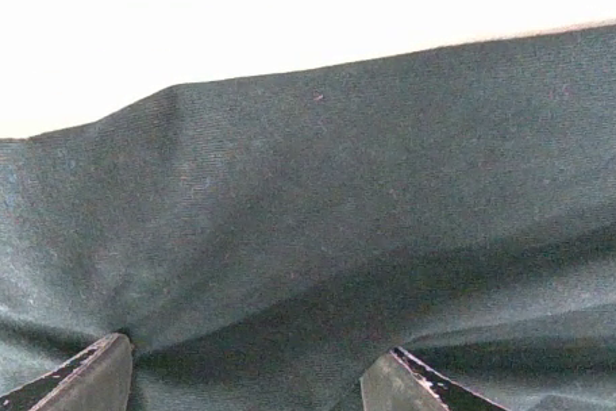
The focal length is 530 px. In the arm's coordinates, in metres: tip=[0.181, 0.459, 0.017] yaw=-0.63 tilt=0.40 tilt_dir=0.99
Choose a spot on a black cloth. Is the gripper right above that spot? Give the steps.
Black cloth: pixel (474, 206)
Where the gripper would land: (243, 344)
Error right in the picture ≈ 0.053 m
Error up in the picture ≈ 0.045 m
Picture right, in the arm's axes = (cos(yaw), sin(yaw)) = (cos(-0.63), sin(-0.63)) = (0.808, -0.589)
Picture up, in the arm's axes = (-sin(yaw), cos(yaw)) = (0.589, 0.808)
Move = error right × picture right + error up × picture up = 0.053 × (0.808, -0.589) + 0.045 × (0.589, 0.808) = (0.069, 0.005) m
New position = tip + move = (0.181, 0.459) + (0.069, 0.005) = (0.250, 0.464) m
Distance to move = √(0.069² + 0.005²) = 0.069 m
Lined up (within 0.02 m)? 0.069 ≥ 0.02, so no
